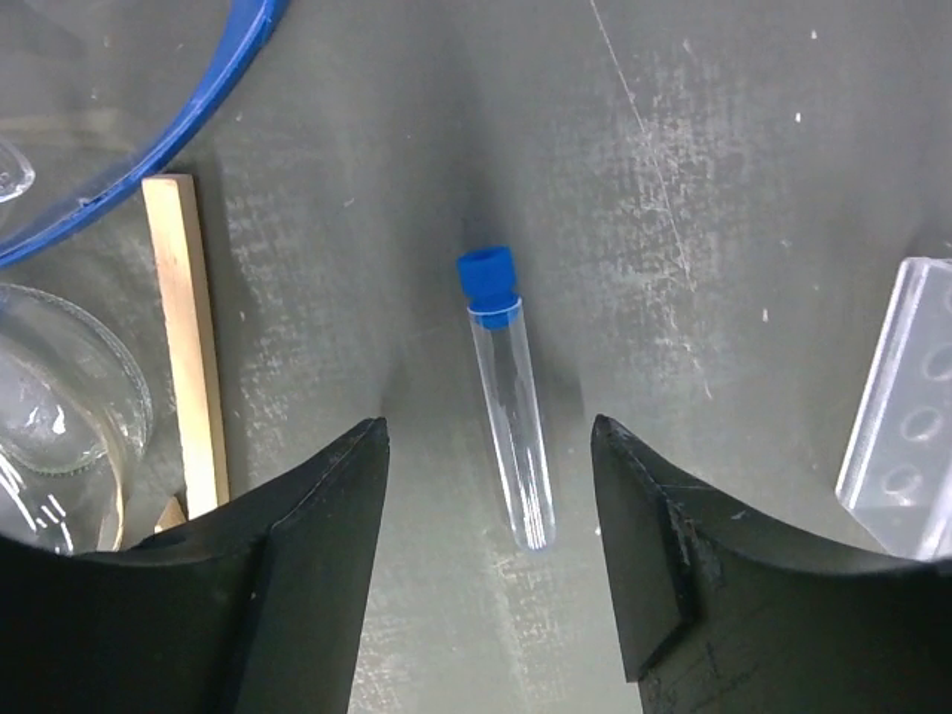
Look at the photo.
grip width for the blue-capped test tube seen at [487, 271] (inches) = 0.5
